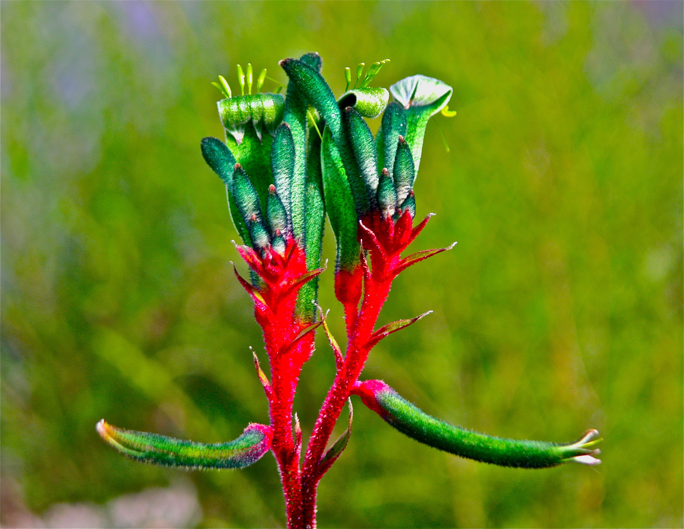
the hairy green flower tube at column 469, row 437 depth estimate = 196 millimetres.
real length of the hairy green flower tube at column 469, row 437 = 58 millimetres.
